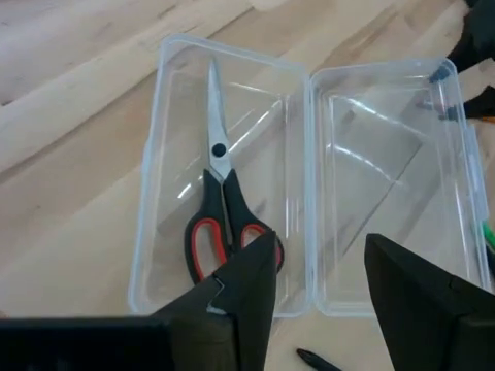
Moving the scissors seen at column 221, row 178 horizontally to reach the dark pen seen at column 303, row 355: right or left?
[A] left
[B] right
[B] right

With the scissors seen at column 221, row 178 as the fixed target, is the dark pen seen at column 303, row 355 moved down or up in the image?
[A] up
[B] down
[A] up

